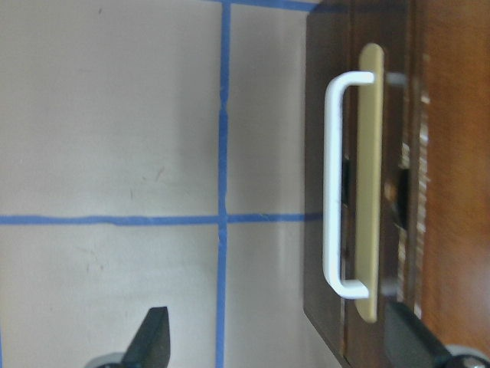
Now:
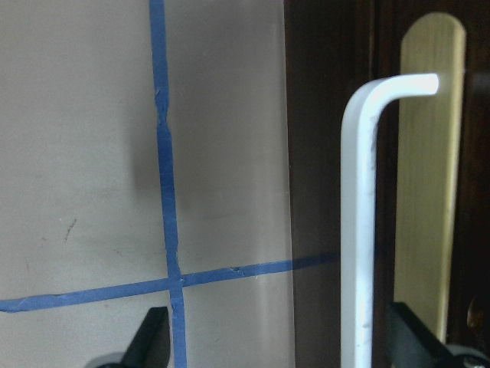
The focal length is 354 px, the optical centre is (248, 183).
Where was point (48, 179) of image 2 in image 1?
[150, 140]
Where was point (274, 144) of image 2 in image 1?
[295, 129]
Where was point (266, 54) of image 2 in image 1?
[293, 69]
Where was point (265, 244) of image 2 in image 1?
[285, 199]
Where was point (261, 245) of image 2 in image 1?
[282, 199]
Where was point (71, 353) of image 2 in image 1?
[150, 259]
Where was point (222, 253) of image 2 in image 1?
[255, 201]
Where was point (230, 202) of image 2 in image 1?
[263, 166]
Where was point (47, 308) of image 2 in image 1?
[139, 225]
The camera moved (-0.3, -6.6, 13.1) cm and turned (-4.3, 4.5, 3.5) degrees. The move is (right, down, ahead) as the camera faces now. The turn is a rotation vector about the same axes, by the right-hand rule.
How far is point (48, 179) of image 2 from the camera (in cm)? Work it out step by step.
Match in image 1: (150, 140)
Lens distortion: small
Corrected for the turn = (150, 140) rotated by (4.3, -4.5, -3.5) degrees = (115, 118)
Shift in x = 115 − 48 = 67 px
Pixels from centre = 115 − 248 = -133 px
Depth = (focal length × move right − pixels from centre × move ahead) ÷ shift = (354 × (-0.3) − (-133) × 13.1) ÷ 67 = (-106.2 − (-1742.3)) ÷ 67 = 1636.1 ÷ 67 = 24.4 cm
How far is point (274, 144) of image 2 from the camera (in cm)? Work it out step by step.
Match in image 1: (295, 129)
Lens distortion: small
Corrected for the turn = (295, 129) rotated by (4.3, -4.5, -3.5) degrees = (263, 100)
Shift in y = 100 − 144 = -44 px
Pixels from centre = 100 − 183 = -83 px
Depth = (focal length × move down − pixels from centre × move ahead) ÷ shift = (354 × (-6.6) − (-83) × 13.1) ÷ (-44) = (-2336.4 − (-1087.3)) ÷ (-44) = -1249.1 ÷ (-44) = 28.4 cm
